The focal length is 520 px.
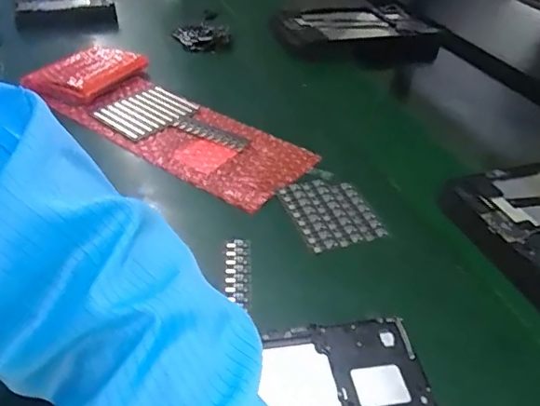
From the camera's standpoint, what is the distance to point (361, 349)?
1.137ft

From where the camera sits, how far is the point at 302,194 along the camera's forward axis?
1.637 ft

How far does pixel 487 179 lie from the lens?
49.6 cm

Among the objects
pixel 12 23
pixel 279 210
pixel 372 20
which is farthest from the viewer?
pixel 372 20

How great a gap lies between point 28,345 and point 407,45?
2.470 ft

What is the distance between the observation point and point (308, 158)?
21.45 inches

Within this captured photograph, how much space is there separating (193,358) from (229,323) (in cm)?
2.5

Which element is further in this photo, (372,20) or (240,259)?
(372,20)

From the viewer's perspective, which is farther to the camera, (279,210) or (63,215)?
(279,210)

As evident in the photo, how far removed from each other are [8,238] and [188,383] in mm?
101

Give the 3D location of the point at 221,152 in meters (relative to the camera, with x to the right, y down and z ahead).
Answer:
(-0.051, -0.053, 0.547)

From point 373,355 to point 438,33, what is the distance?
0.67 m

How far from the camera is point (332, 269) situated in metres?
0.43

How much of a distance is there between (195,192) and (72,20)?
53.5cm

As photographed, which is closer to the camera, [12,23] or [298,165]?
[298,165]

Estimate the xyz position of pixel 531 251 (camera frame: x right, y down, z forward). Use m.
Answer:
(0.206, 0.039, 0.413)

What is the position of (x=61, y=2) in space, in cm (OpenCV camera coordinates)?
(-35.7, -34.4, 89.9)

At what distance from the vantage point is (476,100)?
2.569ft

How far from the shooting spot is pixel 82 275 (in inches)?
10.07

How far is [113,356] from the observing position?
24.1 centimetres

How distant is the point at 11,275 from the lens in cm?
23.1

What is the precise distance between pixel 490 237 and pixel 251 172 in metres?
0.23

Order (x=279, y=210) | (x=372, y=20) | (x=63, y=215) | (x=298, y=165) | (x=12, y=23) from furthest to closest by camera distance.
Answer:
(x=372, y=20)
(x=12, y=23)
(x=298, y=165)
(x=279, y=210)
(x=63, y=215)
